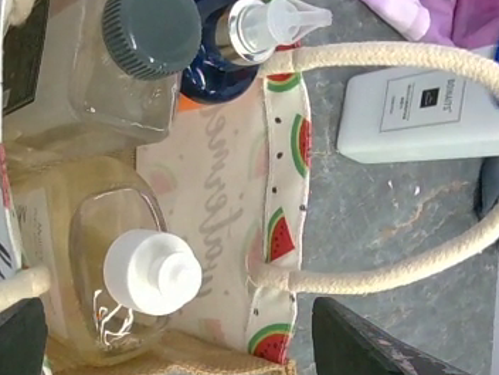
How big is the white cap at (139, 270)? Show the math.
Real span: about 3.7 cm
Opposite edges: (103, 266), (202, 279)
Span in the image = sqrt((202 - 103)^2 + (279 - 266)^2) = 100 px
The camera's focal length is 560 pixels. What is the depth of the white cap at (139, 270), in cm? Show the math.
Depth = focal length * real span / span in the image = 560 * 3.7 / 100 = 20.7 cm
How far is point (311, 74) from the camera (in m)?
0.49
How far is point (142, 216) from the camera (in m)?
0.22
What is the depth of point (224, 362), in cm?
26.8
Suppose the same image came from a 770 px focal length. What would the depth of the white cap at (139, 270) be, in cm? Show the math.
Depth = focal length * real span / span in the image = 770 * 3.7 / 100 = 28.5 cm
